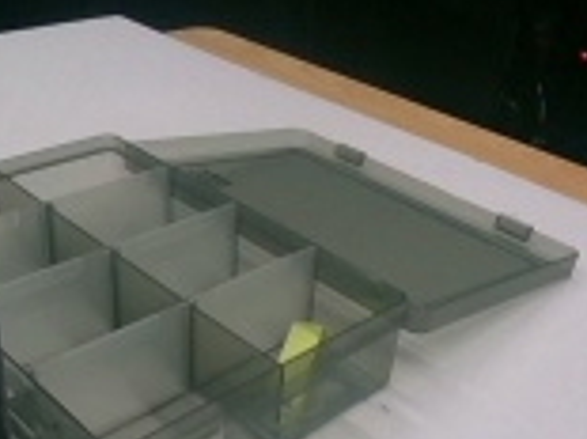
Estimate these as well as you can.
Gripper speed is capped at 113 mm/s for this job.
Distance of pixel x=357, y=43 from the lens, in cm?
176.3
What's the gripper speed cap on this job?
The gripper speed is capped at 113 mm/s.
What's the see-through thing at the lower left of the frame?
compartment organizer box
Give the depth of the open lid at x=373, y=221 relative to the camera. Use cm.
43.2
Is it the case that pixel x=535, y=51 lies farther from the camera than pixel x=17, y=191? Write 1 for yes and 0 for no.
1
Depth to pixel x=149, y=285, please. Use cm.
30.7
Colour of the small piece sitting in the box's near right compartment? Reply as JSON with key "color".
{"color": "yellow-green"}
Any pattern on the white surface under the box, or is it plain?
plain, no pattern
